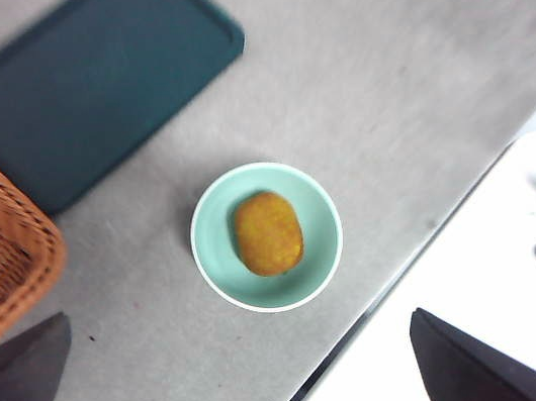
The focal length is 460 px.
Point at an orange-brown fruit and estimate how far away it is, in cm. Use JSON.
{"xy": [267, 232], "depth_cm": 37.3}
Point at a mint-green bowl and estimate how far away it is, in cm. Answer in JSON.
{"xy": [211, 265], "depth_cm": 39.4}
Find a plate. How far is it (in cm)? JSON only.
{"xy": [94, 82], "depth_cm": 44.2}
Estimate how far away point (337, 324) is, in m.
0.40
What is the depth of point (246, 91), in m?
0.46
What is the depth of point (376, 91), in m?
0.47
